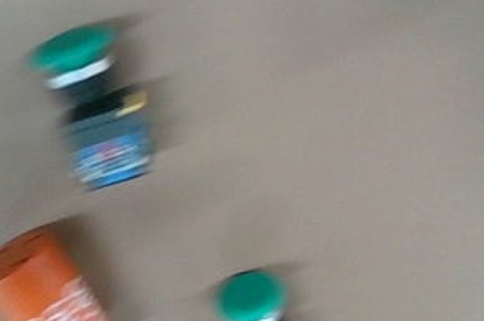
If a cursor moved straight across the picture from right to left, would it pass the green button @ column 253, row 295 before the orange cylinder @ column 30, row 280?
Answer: Yes.
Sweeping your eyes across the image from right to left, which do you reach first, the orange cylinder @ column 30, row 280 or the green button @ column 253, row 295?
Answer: The green button.
